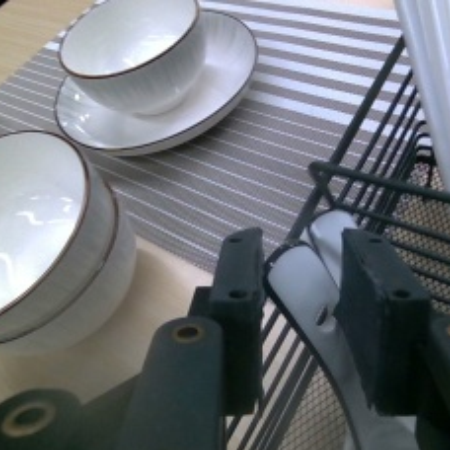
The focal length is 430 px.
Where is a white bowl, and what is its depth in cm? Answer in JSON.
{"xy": [131, 54], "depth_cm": 36.2}
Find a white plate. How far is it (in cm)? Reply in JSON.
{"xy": [123, 133], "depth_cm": 36.2}
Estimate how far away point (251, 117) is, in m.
0.35
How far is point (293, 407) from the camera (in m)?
0.22
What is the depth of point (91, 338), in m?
0.27
